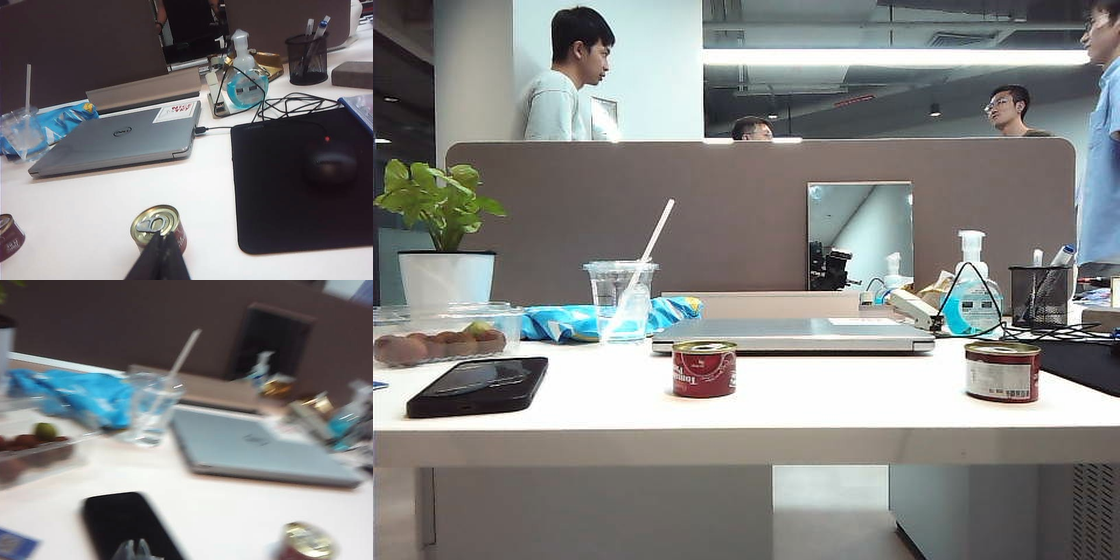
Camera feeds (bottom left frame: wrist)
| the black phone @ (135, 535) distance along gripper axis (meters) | 0.161 |
